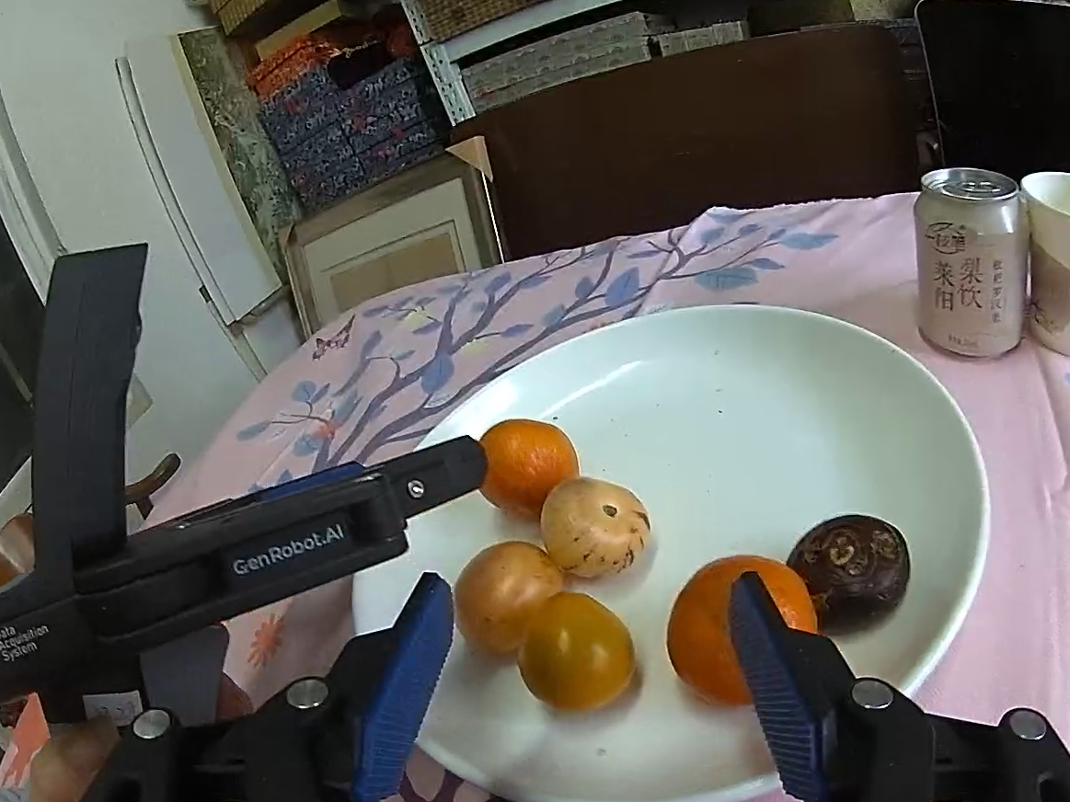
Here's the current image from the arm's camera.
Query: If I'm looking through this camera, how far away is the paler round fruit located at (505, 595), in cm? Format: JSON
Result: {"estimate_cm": 19.2}
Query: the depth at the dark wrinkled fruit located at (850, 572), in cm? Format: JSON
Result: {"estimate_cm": 16.0}
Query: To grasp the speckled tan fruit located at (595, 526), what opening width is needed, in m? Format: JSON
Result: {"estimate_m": 0.041}
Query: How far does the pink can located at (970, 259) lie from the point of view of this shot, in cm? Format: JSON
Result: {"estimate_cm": 21.9}
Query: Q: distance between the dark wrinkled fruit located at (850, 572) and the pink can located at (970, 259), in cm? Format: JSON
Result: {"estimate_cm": 17.4}
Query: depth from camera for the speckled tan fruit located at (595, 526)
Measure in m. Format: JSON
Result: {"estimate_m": 0.202}
